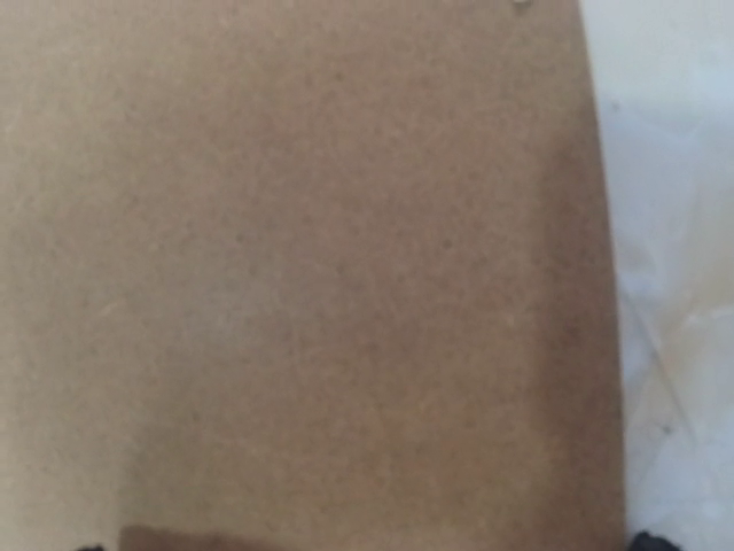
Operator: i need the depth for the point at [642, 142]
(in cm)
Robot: approximately 9.2 centimeters
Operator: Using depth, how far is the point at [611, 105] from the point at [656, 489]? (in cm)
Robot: approximately 6.6 centimeters
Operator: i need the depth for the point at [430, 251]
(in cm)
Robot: approximately 9.5 centimeters
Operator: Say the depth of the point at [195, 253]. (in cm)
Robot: approximately 9.9 centimeters
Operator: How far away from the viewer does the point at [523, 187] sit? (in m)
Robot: approximately 0.094 meters
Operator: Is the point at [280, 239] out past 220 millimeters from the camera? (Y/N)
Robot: N
